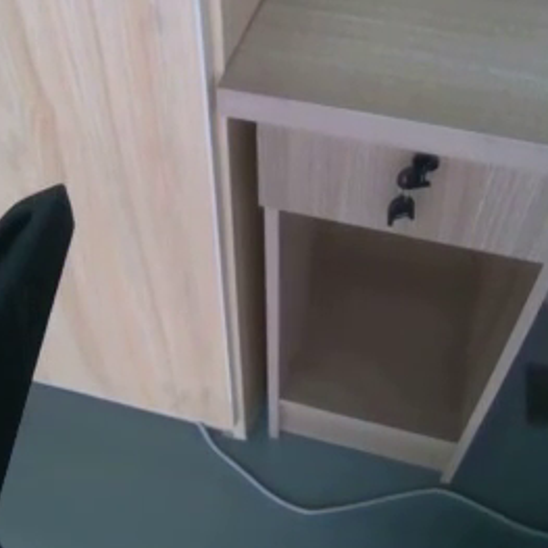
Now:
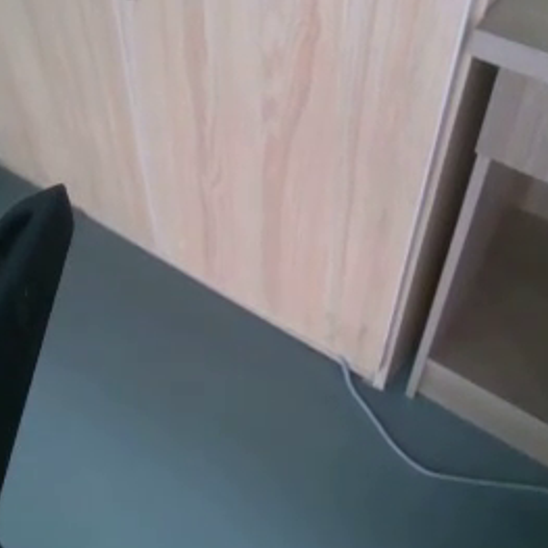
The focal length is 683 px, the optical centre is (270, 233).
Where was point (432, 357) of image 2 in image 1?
[284, 397]
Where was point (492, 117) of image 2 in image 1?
[265, 170]
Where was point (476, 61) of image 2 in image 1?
[231, 120]
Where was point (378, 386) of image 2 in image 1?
[239, 437]
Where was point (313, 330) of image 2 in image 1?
[156, 402]
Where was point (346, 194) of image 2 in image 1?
[143, 271]
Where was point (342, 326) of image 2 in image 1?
[183, 392]
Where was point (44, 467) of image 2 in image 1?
out of view
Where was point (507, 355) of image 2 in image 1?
[356, 371]
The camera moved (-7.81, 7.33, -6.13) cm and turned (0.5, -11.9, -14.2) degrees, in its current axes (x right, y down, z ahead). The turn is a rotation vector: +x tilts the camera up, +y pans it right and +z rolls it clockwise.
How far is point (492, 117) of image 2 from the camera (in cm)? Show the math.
Match in image 1: (265, 170)
Lens distortion: small
Corrected for the turn = (265, 170) rotated by (-0.5, 11.9, 14.2) degrees = (423, 193)
Parallax in y = 193 − 117 = 76 px
Pixels from centre = 193 − 233 = -40 px
Depth = (focal length × move down − pixels from centre × move ahead) ÷ parallax = (683 × 7.33 − (-40) × (-6.13)) ÷ 76 = (5006.39 − 245.2) ÷ 76 = 4761.19 ÷ 76 = 62.6 cm
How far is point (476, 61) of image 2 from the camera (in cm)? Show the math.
Match in image 1: (231, 120)
Lens distortion: small
Corrected for the turn = (231, 120) rotated by (-0.5, 11.9, 14.2) degrees = (401, 136)
Parallax in x = 401 − 476 = -75 px
Pixels from centre = 401 − 270 = 131 px
Depth = (focal length × move right − pixels from centre × move ahead) ÷ parallax = (683 × (-7.81) − 131 × (-6.13)) ÷ (-75) = (-5334.23 − (-803.03)) ÷ (-75) = -4531.2 ÷ (-75) = 60.4 cm
